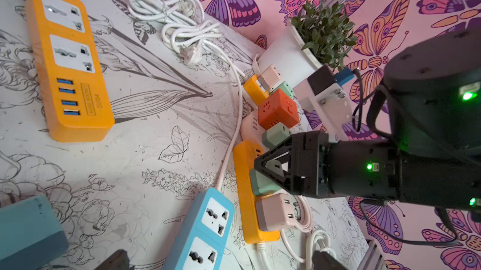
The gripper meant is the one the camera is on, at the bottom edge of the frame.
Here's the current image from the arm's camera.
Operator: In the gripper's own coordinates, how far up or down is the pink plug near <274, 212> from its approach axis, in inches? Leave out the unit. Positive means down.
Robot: 3.8
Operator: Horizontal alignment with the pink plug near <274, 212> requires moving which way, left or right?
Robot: right
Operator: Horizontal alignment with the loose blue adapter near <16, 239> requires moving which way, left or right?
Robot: left
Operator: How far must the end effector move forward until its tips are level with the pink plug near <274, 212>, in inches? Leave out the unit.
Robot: 5.3
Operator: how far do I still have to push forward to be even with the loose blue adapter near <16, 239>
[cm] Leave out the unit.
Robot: 2.5
